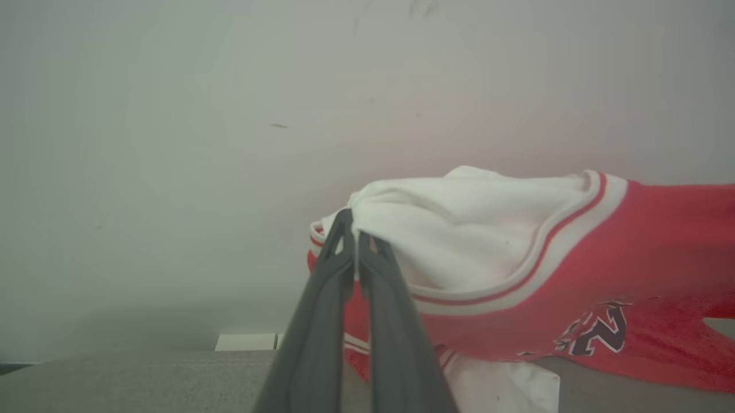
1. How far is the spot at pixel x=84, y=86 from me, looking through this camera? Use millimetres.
244
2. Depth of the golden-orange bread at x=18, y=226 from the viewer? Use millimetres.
Golden-orange bread not found
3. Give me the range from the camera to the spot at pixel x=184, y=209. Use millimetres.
309
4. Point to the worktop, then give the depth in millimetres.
x=115, y=378, 216 mm
